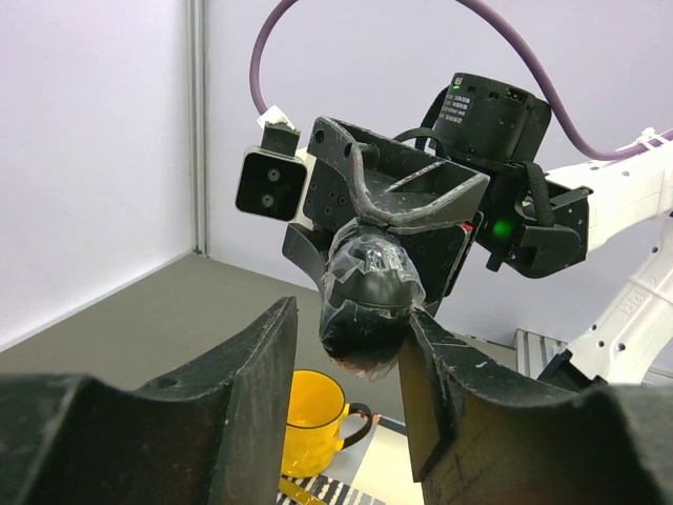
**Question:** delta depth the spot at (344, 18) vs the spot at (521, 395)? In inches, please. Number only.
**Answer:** 25.2

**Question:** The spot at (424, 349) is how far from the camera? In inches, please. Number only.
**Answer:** 3.8

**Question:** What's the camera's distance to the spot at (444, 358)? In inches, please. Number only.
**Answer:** 3.5

